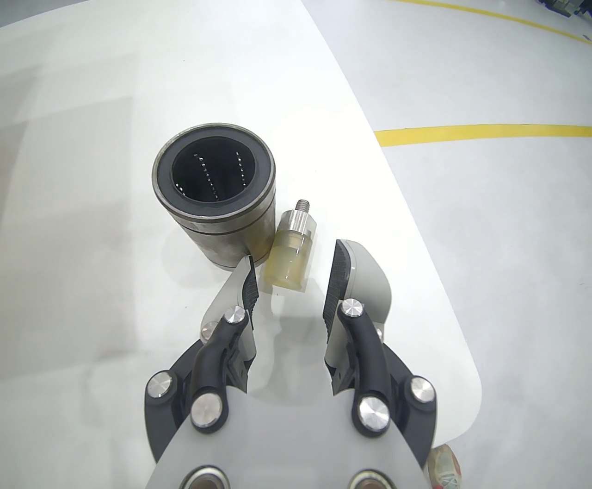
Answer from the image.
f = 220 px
**Question:** Okay, pixel (509, 383) versus pixel (420, 166): which one's closer to the camera?
**Answer:** pixel (509, 383)

**Question:** Checking: how far is pixel (414, 99) from my camera right now?
**Answer:** around 1214 mm

**Question:** distance camera pixel (453, 289)
**Answer:** around 823 mm

**Question:** Tell me how far into the scene pixel (426, 182) sits, measured from the camera.
**Answer:** around 1009 mm

